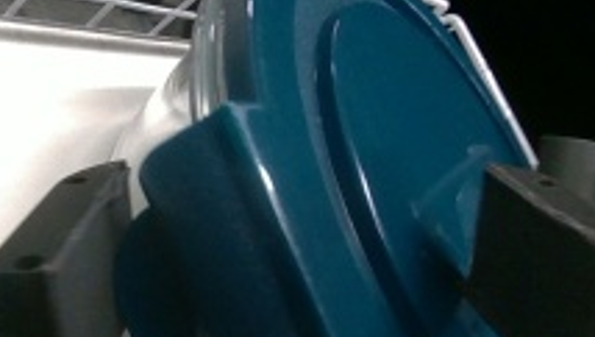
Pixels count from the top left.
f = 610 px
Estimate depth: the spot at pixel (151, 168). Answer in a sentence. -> From the lens, the spot at pixel (151, 168) is about 8.3 centimeters away.
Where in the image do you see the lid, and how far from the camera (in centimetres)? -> (343, 207), 9.7 centimeters
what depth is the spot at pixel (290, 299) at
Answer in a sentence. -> The range from the camera to the spot at pixel (290, 299) is 7.8 centimeters.
